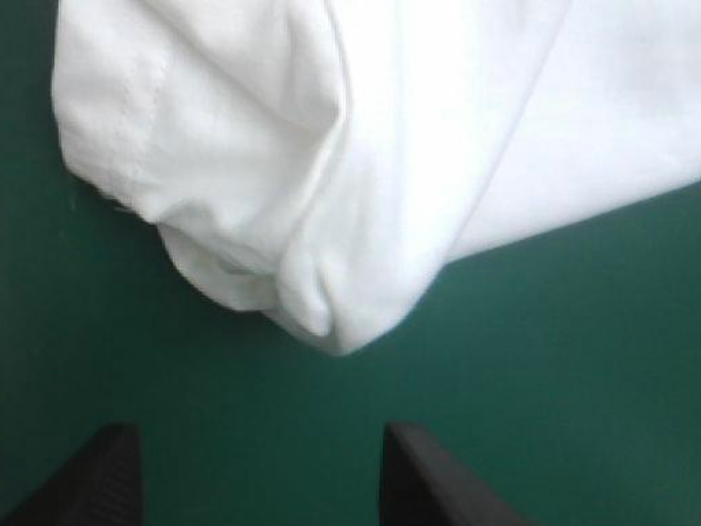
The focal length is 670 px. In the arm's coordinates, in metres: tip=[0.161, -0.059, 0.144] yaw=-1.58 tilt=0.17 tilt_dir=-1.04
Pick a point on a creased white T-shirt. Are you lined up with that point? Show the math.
Creased white T-shirt: at (493, 105)
Spot straight below the gripper: (227, 342)
Error right in the image: about 0.062 m
Error up in the image: about 0.061 m
Image right, in the arm's axes = (cos(yaw), sin(yaw)) = (cos(-1.58), sin(-1.58)) = (-0.009, -1.000)
Image up, in the arm's axes = (-sin(yaw), cos(yaw)) = (1.000, -0.009)
Move = error right * image right + error up * image up = 0.062 * (-0.009, -1.000) + 0.061 * (1.000, -0.009) = (0.060, -0.063) m
New position = tip + move = (0.161, -0.059) + (0.060, -0.063) = (0.221, -0.122) m
Length of the move = sqrt(0.060^2 + (-0.063)^2) = 0.087 m
Lined up (within 0.02 m)? 0.087 >= 0.02, so no
